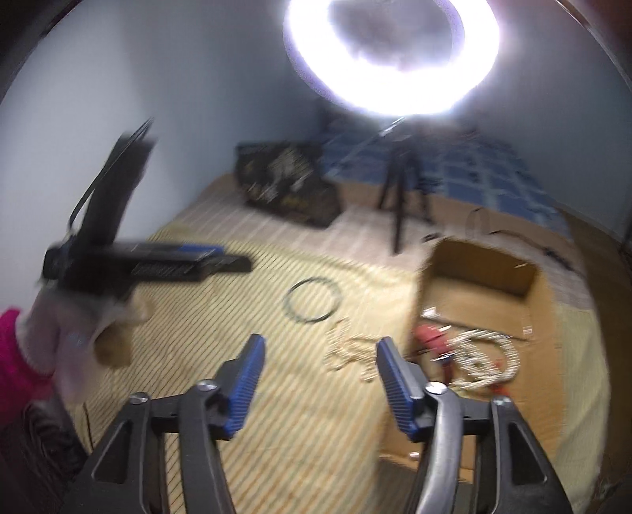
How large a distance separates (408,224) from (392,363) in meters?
0.37

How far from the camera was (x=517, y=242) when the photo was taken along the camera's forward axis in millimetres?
347

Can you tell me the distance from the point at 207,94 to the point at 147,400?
753mm

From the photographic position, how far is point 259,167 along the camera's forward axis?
0.44 metres

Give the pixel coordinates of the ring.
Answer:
(290, 301)

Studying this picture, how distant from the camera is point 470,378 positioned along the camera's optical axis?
206 mm

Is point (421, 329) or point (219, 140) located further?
point (219, 140)

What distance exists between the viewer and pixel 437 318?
26.5 centimetres

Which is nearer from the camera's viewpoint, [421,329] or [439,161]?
[421,329]

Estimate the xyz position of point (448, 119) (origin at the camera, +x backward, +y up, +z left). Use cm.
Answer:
(-75.8, 65.2, -54.5)

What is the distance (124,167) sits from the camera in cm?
10.8

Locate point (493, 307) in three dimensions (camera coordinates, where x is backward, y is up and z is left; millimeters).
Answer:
(-259, -42, -232)

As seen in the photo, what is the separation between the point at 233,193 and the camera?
23.30 inches

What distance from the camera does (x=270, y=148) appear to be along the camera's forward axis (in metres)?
0.41

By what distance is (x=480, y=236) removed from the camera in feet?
1.21

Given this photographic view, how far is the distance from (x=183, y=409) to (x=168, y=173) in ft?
2.10

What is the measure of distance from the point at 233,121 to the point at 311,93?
0.52 metres

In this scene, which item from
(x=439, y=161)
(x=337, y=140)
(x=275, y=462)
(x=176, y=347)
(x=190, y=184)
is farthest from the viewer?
(x=337, y=140)

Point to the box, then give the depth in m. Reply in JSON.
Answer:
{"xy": [486, 273], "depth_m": 0.276}
